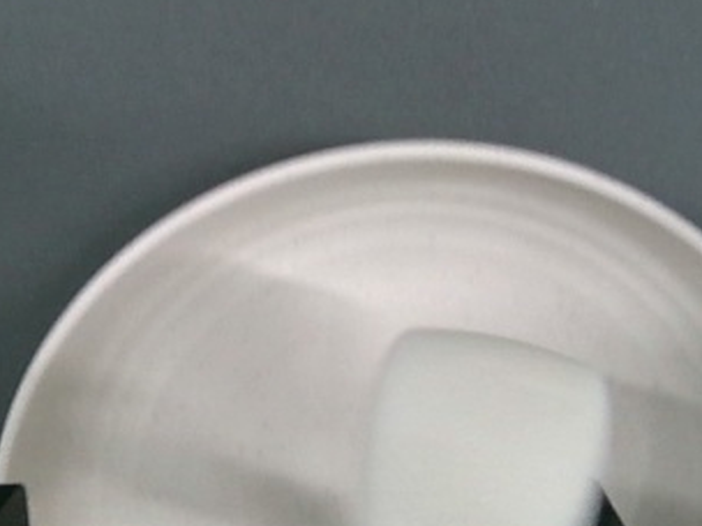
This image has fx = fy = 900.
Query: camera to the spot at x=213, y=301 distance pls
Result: From where the picture was taken, the spot at x=213, y=301 is about 21.5 cm away.
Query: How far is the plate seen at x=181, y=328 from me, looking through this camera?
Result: From where the picture was taken, the plate seen at x=181, y=328 is about 21.6 cm away.
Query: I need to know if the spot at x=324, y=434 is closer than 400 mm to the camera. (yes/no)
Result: Yes
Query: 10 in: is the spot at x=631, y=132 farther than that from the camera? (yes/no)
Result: No
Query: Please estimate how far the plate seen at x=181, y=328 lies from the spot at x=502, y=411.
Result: Going straight from the plate seen at x=181, y=328 to the spot at x=502, y=411 covers 9.3 cm.
